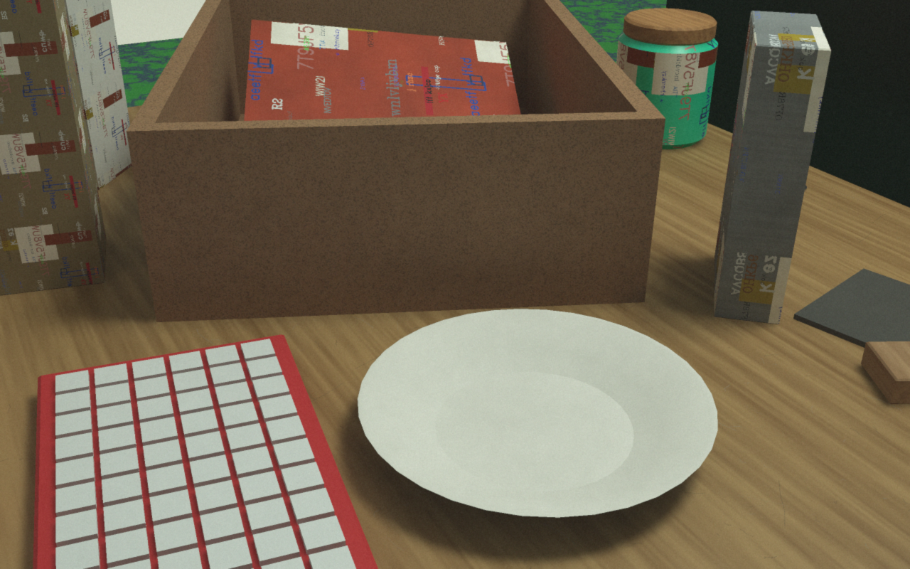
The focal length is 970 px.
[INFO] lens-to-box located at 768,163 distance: 0.54 m
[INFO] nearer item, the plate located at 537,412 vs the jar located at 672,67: the plate
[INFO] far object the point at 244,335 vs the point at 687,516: the point at 244,335
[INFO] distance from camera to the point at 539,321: 0.55 m
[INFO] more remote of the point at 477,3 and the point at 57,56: the point at 477,3
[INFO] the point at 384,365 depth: 0.51 m
